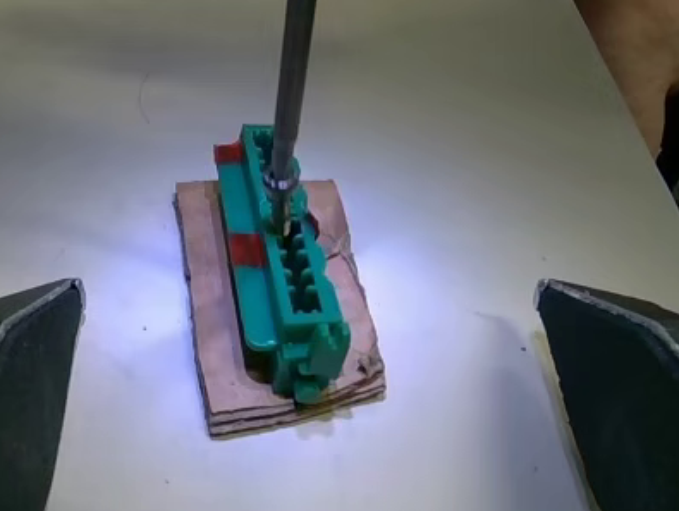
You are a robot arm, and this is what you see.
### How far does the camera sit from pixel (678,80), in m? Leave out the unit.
0.588

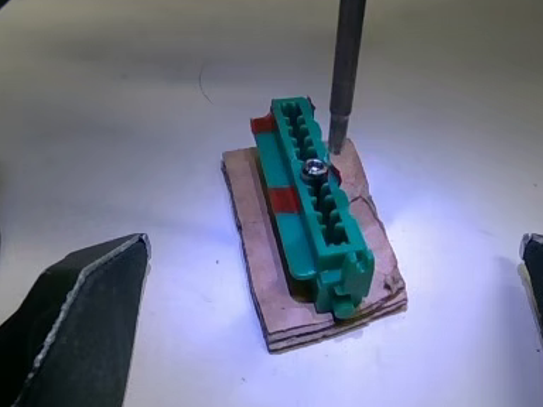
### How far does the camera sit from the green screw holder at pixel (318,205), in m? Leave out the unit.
0.099

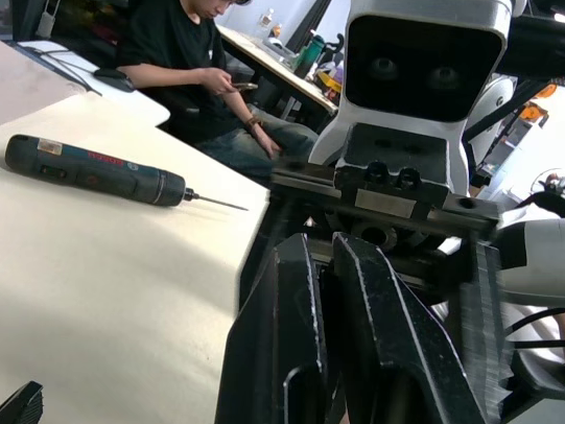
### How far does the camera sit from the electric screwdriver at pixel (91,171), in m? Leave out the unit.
0.392

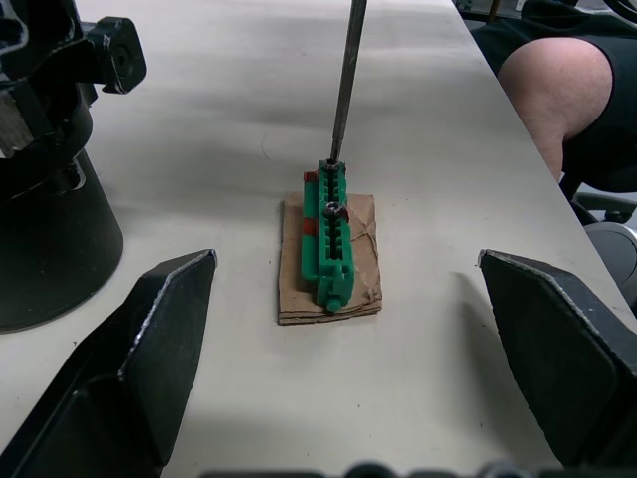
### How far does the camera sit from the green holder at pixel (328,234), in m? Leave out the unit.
0.103

